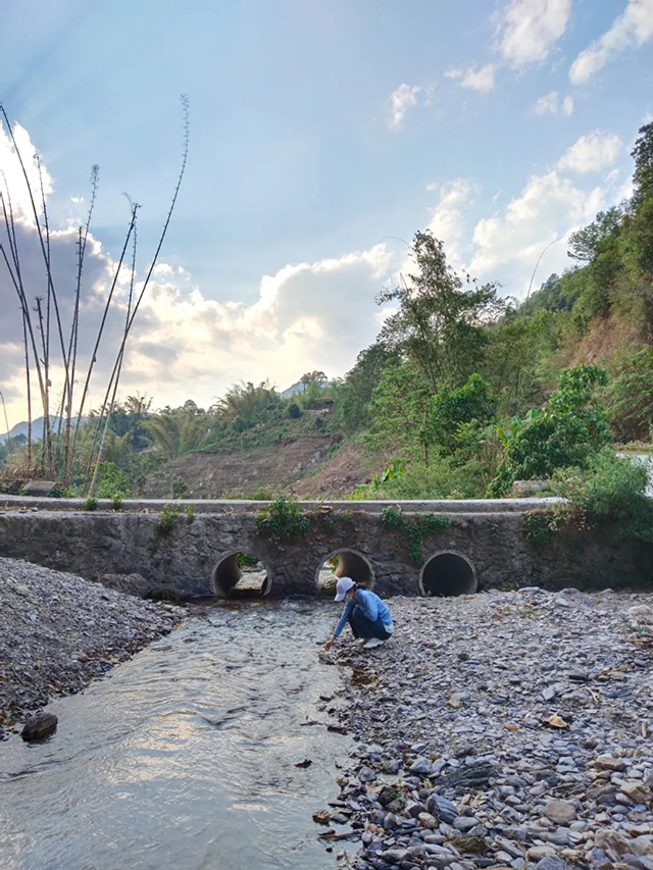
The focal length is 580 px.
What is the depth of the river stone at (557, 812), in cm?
387.5
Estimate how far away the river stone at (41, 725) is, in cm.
584.0
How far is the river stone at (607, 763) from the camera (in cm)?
428.1
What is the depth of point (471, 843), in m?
3.705
